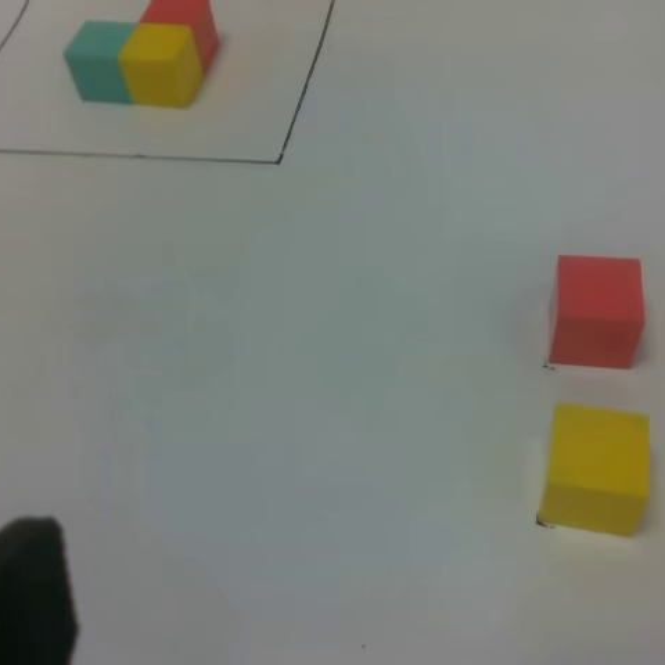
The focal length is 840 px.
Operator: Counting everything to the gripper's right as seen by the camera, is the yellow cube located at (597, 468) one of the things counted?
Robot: Yes
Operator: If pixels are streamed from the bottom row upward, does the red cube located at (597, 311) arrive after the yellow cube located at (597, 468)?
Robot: Yes
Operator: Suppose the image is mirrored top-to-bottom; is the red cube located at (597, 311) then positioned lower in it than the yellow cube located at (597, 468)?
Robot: Yes
